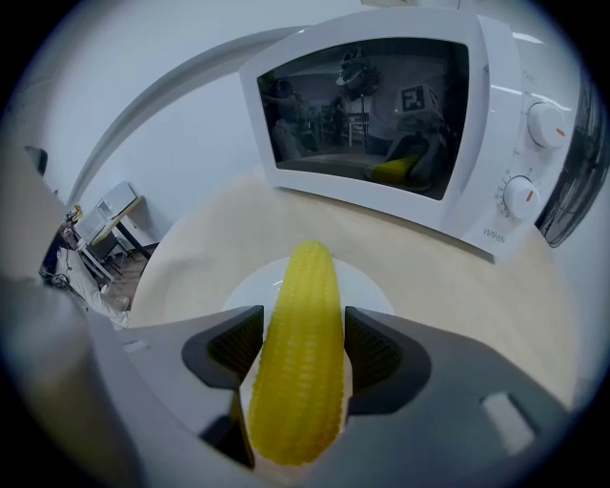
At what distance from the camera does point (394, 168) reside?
0.148m

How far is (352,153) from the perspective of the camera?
0.169 meters

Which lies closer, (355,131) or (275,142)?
(355,131)

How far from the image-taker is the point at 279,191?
12.47 inches

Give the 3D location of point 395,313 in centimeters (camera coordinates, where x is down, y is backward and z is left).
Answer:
(6.7, -11.2, -8.1)

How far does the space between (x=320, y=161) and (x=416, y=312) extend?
22.7 cm

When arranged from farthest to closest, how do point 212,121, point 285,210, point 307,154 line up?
point 212,121 > point 285,210 > point 307,154

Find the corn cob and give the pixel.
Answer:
(300,363)

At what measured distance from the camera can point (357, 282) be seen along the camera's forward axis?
0.430 ft

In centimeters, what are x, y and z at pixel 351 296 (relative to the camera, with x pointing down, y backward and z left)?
(5.2, -12.3, -4.1)

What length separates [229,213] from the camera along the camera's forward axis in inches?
10.92

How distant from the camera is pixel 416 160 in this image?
0.126 meters

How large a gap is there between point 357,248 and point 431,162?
0.132 meters

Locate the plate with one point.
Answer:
(367, 287)

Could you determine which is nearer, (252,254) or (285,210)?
(252,254)

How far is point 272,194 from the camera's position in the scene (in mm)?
307

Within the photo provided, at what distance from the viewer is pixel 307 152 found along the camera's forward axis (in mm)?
208

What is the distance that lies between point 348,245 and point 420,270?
91 millimetres

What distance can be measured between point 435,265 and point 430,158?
12.1cm
